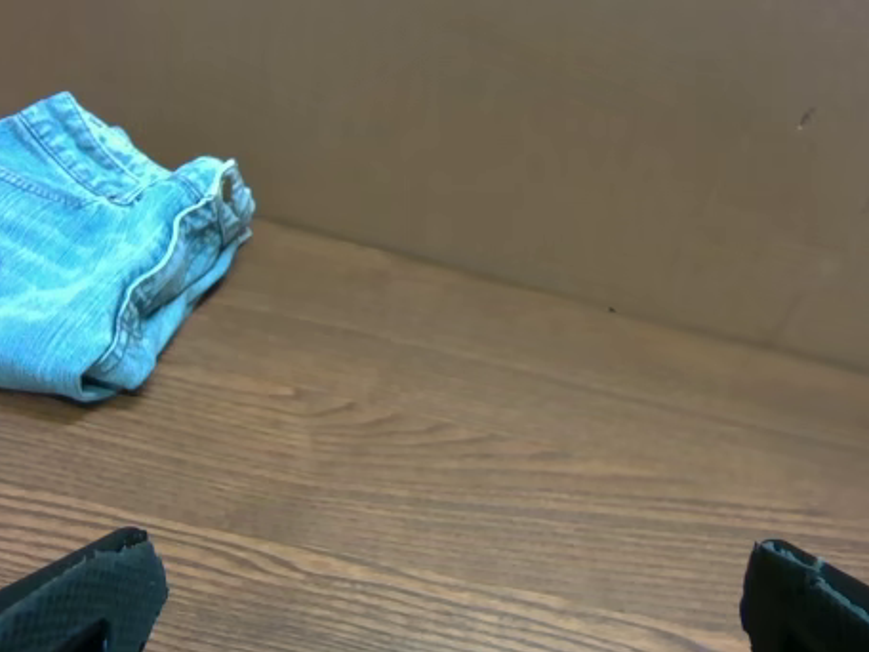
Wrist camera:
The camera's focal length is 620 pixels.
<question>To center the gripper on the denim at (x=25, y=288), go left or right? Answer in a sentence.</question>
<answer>Measured against the claw, the denim at (x=25, y=288) lies left.</answer>
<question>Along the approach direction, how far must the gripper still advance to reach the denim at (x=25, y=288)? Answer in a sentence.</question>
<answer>In the pointing direction, the distance still to close between the jaws and the denim at (x=25, y=288) is 26.9 cm.</answer>
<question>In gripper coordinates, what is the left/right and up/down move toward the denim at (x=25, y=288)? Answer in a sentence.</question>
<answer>The sideways and vertical offset from the gripper's axis to the denim at (x=25, y=288) is 25.3 cm to the left and 5.8 cm down.</answer>
